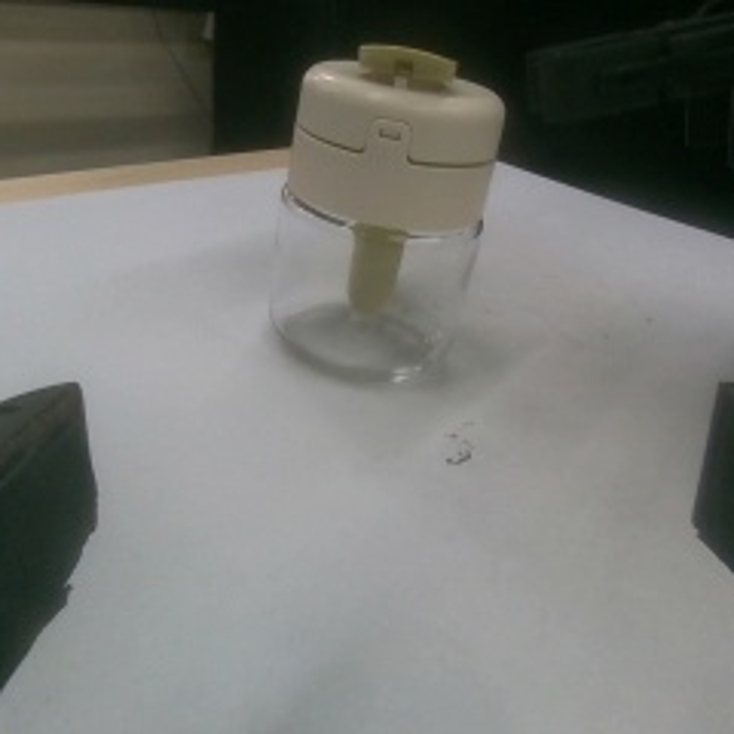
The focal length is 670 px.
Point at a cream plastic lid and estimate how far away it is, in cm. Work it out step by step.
Location: (396, 123)
Endpoints: (299, 122), (492, 153)
Size in pixels = √((492 - 299)² + (153 - 122)²) = 195 px
Actual size ≈ 7.1 cm
Depth = focal length · actual size / size in pixels = 670 · 7.1 / 195 = 24.4 cm
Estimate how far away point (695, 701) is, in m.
0.173
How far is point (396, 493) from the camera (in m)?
0.226
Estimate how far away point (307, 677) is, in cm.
16.4
